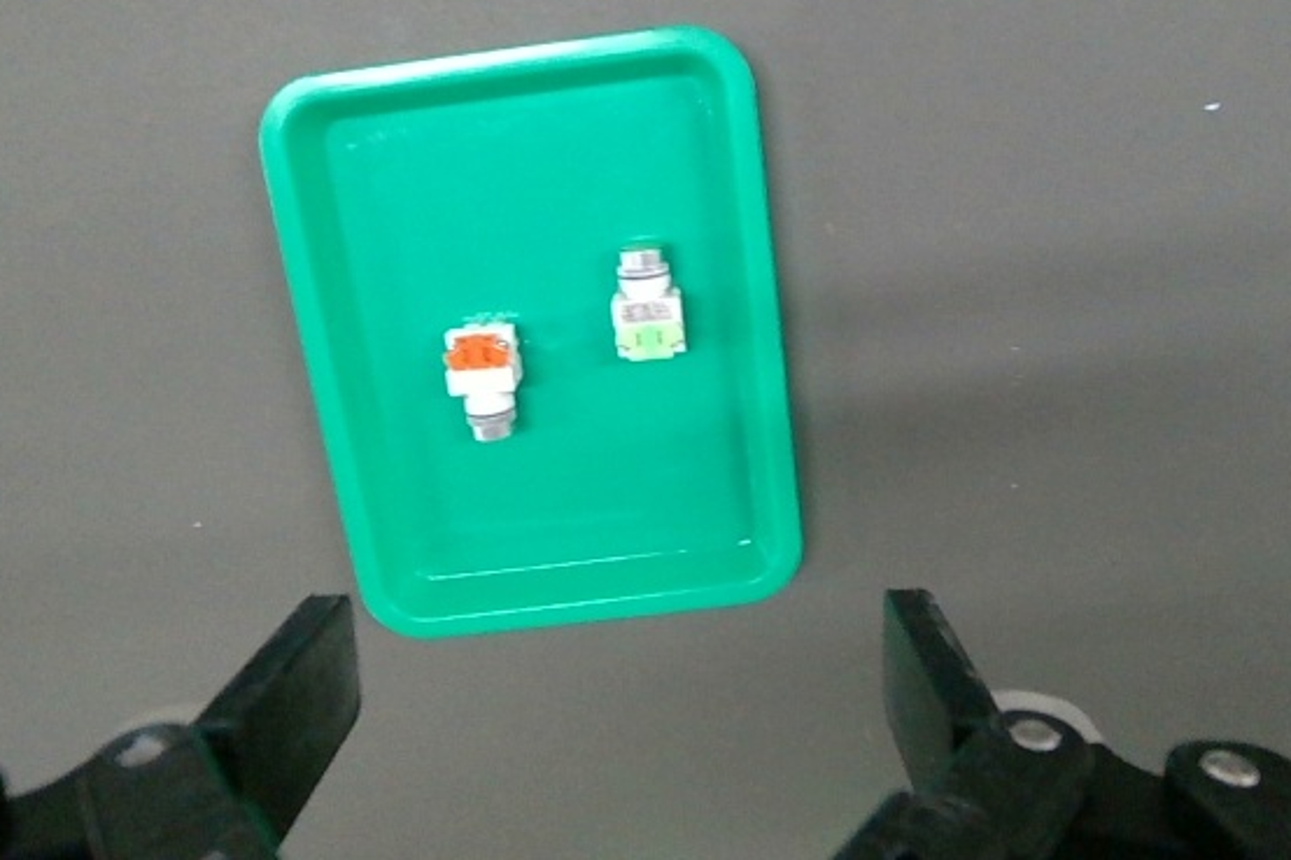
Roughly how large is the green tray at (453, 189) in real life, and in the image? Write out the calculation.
Real span ≈ 32.8 cm
Edges: (498, 52), (571, 621)
Span in pixels = √((571 - 498)² + (621 - 52)²) = 574 px
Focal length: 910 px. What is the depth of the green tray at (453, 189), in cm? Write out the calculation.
Depth = focal length × real span / span in pixels = 910 × 32.8 / 574 = 52.0 cm
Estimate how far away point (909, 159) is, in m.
0.506
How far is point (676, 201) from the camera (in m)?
0.509
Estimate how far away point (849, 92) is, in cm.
49.7
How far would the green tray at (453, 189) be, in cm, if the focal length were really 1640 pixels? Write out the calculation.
Depth = focal length × real span / span in pixels = 1640 × 32.8 / 574 = 93.7 cm
